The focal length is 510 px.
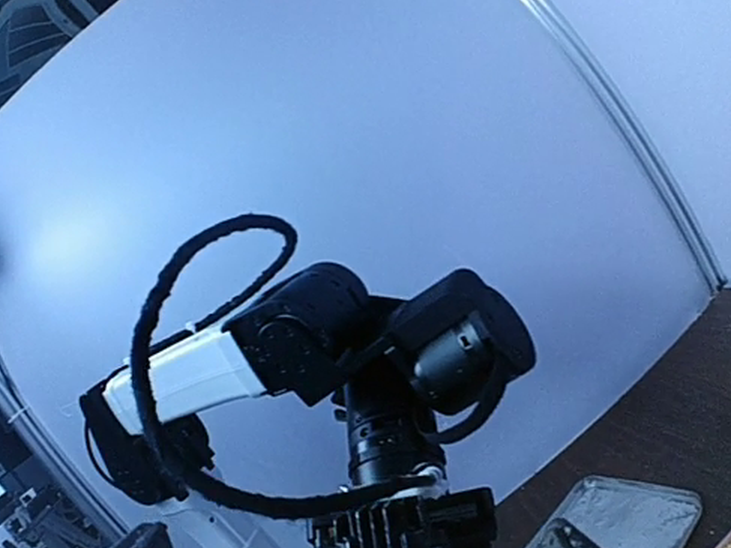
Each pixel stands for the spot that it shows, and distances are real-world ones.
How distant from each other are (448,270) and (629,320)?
31.5 centimetres

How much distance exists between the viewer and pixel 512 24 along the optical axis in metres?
0.696

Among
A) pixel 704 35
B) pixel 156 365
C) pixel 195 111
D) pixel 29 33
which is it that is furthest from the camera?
pixel 29 33

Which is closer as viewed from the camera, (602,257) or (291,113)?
(291,113)

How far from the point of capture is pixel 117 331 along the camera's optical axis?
65.5 centimetres

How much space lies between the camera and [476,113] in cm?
69.2

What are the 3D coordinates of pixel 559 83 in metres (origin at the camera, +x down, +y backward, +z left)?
(-0.291, -0.707, -0.298)

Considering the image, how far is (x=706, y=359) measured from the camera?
1.929 feet

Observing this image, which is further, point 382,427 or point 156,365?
point 156,365

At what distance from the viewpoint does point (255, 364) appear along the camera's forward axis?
30.8cm

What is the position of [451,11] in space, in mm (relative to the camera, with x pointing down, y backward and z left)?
(-390, -684, -130)

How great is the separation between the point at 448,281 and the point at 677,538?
0.387 metres

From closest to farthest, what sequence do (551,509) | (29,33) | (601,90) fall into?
(551,509)
(601,90)
(29,33)

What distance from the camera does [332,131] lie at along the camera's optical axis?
670 mm

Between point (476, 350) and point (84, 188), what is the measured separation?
613mm

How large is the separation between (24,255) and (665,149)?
0.981 meters

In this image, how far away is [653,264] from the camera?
73.1cm

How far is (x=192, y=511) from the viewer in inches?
16.68

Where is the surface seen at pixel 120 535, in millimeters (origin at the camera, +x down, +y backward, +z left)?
(402, -649, 372)

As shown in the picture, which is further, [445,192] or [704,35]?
[445,192]

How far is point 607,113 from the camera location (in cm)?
71.7

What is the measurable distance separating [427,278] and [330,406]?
21.6cm

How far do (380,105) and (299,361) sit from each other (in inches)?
18.92
